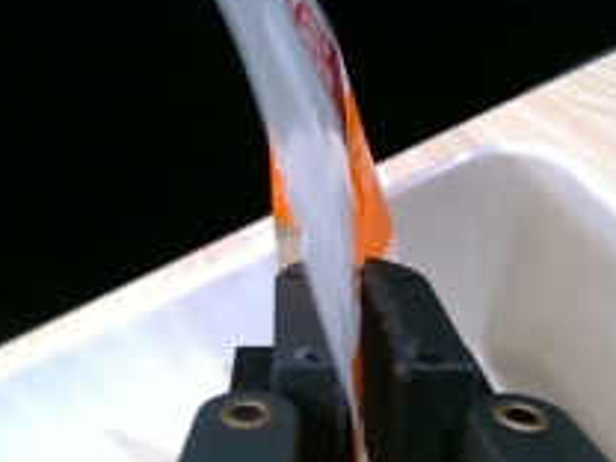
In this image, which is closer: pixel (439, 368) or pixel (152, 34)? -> pixel (439, 368)
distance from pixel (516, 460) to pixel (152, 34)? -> 0.824 m
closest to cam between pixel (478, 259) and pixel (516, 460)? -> pixel (516, 460)
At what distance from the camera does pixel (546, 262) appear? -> 0.211 m
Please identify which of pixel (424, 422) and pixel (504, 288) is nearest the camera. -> pixel (424, 422)
